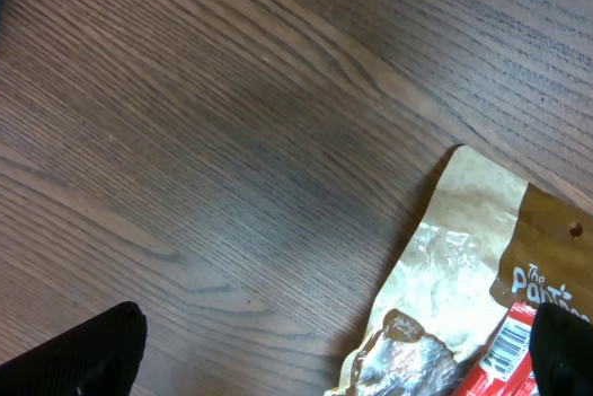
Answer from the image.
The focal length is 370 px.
* **jaw alignment to the barcode at pixel x=497, y=368 (cm; positive means right and up):** 8, -9
* **the packet at pixel x=505, y=245 range from camera (cm):** 19
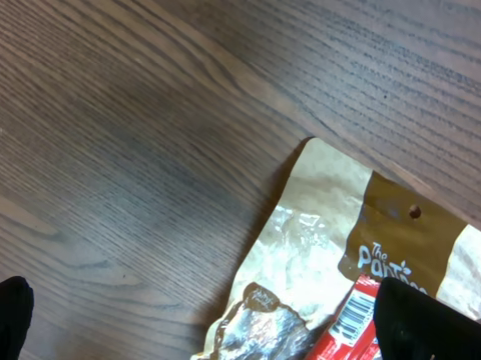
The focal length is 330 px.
* **the packet at pixel x=352, y=226 range from camera (cm):** 19
